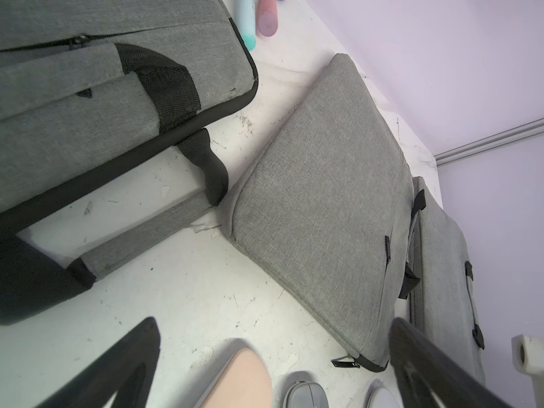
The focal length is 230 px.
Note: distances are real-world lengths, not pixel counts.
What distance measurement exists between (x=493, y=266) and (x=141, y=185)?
2.755ft

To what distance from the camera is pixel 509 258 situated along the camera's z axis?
0.585 metres

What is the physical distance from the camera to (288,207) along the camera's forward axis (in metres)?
0.228

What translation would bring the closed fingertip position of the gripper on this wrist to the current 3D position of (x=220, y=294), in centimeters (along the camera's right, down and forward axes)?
(-4.8, 2.5, 10.7)

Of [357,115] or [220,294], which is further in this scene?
[357,115]

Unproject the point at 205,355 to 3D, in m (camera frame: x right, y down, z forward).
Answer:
(-0.053, 0.113, 0.185)

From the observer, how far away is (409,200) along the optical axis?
1.419 ft

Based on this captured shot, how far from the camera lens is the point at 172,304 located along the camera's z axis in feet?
0.587

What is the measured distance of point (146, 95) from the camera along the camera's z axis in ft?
0.555

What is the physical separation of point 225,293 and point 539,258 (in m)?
0.784

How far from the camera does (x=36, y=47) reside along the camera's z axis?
12.6 cm

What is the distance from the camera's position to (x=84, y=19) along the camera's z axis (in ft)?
0.477

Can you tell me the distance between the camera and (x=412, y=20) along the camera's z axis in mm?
449

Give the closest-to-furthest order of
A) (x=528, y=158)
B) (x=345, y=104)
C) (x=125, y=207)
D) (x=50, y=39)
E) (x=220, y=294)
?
(x=50, y=39)
(x=125, y=207)
(x=220, y=294)
(x=345, y=104)
(x=528, y=158)

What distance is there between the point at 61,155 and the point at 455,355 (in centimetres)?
61.7

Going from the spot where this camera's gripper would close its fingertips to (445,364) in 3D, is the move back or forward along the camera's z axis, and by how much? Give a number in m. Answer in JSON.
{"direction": "back", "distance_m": 0.027}

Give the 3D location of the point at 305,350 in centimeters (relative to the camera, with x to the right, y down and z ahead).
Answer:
(3.7, 14.8, 24.7)

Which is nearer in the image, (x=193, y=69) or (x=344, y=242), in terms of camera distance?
(x=193, y=69)

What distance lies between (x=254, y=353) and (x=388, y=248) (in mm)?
235

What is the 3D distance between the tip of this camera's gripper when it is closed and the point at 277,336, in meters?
0.152

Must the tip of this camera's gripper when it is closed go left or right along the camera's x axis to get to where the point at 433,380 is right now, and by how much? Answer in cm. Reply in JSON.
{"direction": "right", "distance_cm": 4.8}

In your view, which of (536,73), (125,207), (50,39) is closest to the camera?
(50,39)

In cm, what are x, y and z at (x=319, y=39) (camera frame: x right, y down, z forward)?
(8.8, -28.2, 41.2)

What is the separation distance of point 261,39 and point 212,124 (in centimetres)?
15.7

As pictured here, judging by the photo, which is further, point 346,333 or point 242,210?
point 346,333

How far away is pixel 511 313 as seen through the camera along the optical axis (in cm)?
54.7

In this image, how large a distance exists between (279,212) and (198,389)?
147 mm
